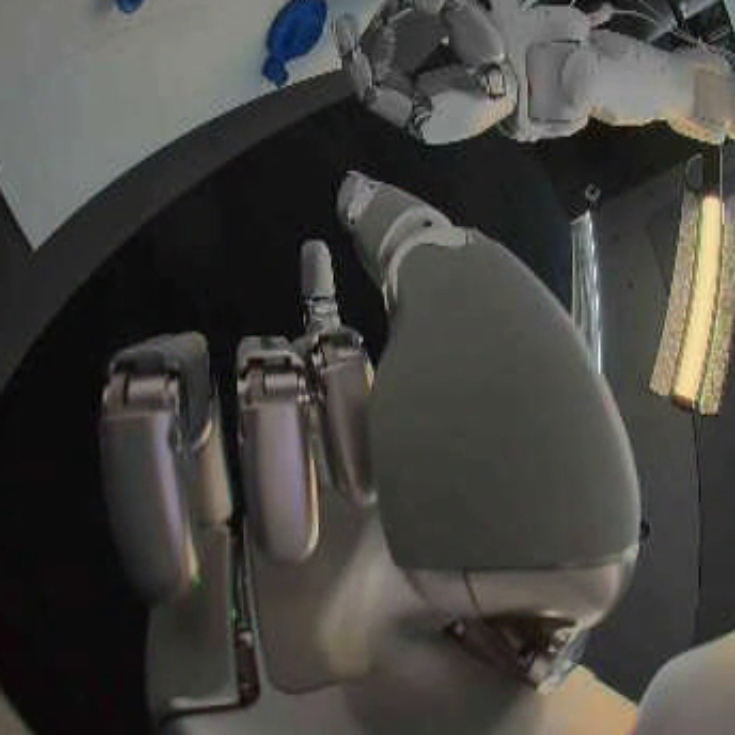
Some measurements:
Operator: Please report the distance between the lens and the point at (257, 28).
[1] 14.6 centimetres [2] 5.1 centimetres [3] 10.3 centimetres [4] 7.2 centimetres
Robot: 1
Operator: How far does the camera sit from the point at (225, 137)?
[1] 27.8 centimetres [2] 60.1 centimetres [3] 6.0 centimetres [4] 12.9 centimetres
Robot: 1
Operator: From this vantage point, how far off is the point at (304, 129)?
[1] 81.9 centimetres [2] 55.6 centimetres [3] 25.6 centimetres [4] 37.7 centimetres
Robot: 4
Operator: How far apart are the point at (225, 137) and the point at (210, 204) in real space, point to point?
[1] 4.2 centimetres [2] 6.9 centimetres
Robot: 2
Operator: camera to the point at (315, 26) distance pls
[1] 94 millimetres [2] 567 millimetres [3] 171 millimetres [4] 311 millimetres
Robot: 3
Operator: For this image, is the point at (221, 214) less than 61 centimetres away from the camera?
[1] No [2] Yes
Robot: 2
